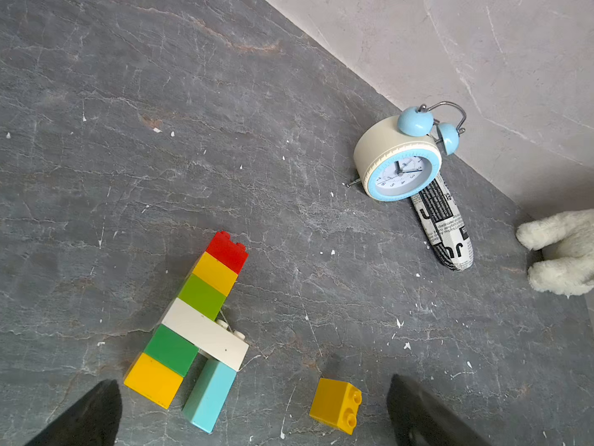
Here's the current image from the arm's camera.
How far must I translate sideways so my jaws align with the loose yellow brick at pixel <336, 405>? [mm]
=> Estimate: 66mm right.
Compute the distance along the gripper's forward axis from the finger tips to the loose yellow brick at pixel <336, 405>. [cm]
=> About 8.2cm.
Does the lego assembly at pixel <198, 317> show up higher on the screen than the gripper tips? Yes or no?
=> Yes.
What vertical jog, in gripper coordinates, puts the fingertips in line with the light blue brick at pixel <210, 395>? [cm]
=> The gripper should go 8.4cm down.
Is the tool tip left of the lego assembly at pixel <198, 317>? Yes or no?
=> no
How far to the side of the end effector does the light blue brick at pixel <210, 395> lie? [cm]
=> Close to 3.0cm left.
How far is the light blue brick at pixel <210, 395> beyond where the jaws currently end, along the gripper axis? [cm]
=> Something like 6.2cm.
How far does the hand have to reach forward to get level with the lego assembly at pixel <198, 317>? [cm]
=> Approx. 9.3cm.
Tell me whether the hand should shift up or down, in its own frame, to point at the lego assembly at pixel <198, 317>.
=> Go down.
